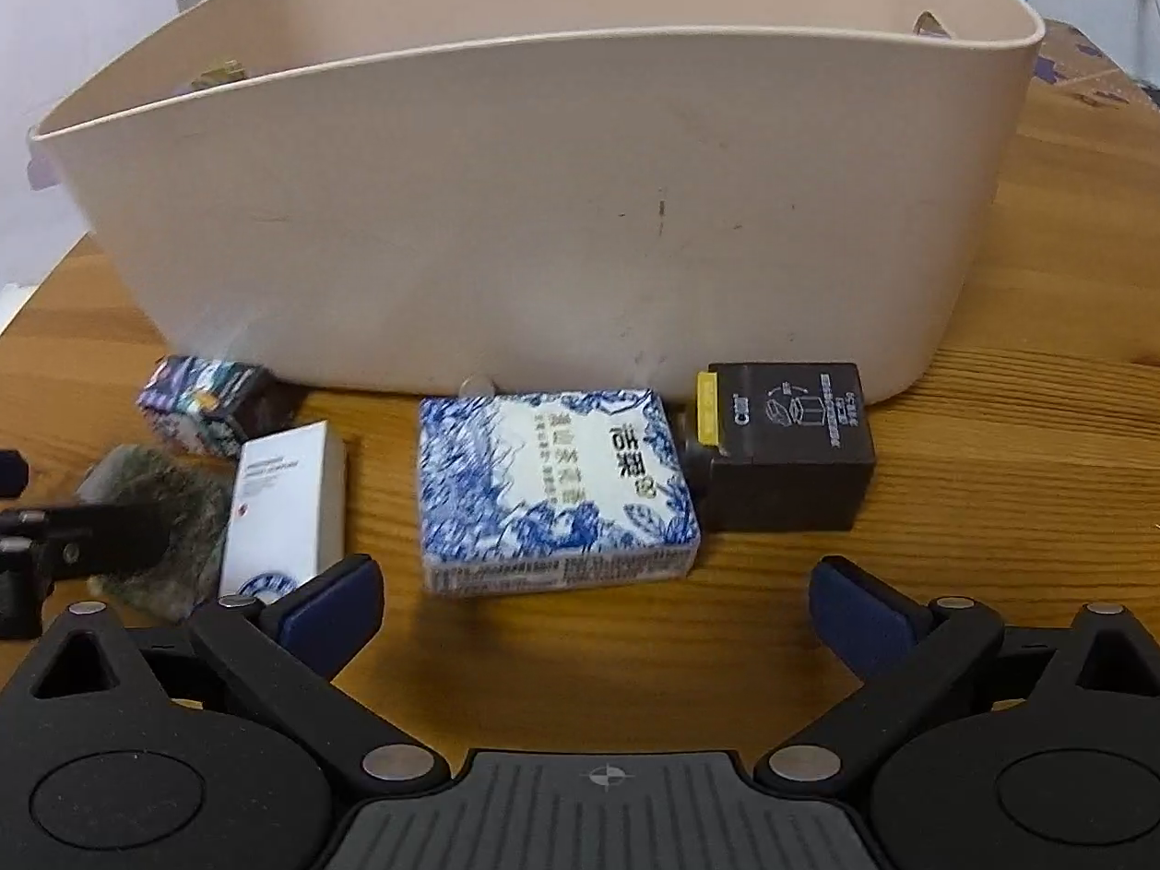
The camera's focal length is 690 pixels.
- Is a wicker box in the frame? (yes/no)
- No
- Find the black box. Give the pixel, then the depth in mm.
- (782, 448), 155 mm
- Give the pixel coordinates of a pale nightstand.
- Not in this picture
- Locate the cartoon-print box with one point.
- (206, 396)
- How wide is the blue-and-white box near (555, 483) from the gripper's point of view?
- 64 mm
